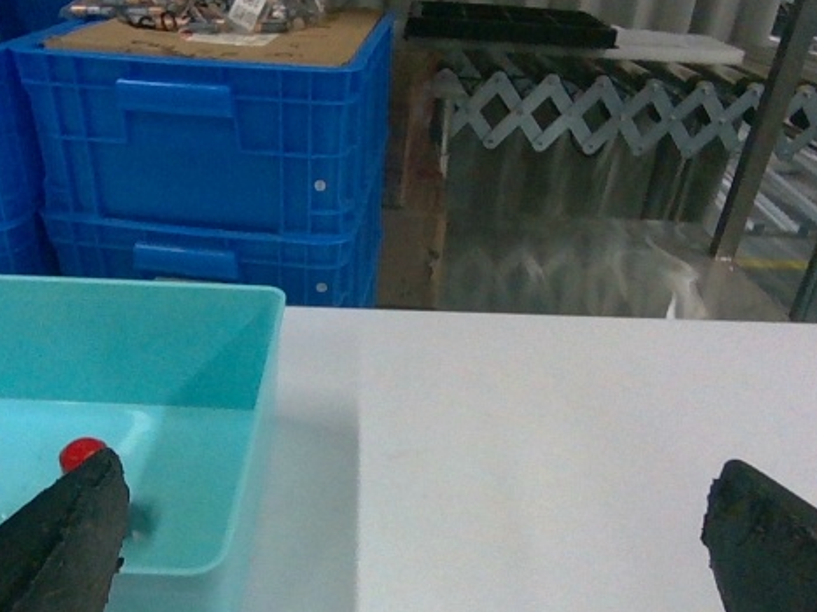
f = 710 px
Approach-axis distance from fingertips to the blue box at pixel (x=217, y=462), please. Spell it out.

twenty-seven centimetres

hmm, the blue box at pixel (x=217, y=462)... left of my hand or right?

left

